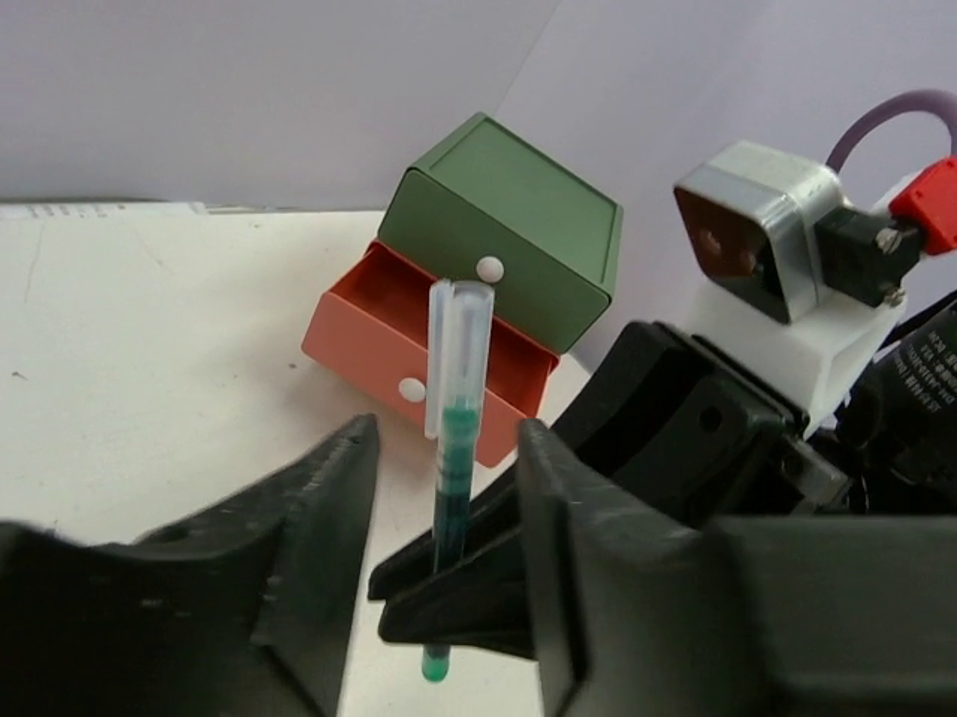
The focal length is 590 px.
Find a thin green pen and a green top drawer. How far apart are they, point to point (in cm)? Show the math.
Thin green pen: pixel (459, 306), depth: about 13.3 cm
Green top drawer: pixel (483, 194), depth: about 46.5 cm
Offset across the image: about 12.2 cm
Depth offset = 46.5 - 13.3 = 33.2 cm
Straight-line distance = sqrt(offset across the image^2 + depth offset^2) = sqrt(12.2^2 + 33.2^2) = 35.4 cm
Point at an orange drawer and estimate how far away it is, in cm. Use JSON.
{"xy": [367, 335], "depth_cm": 43.0}
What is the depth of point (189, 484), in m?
0.423
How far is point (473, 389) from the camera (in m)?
0.145
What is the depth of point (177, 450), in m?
0.435
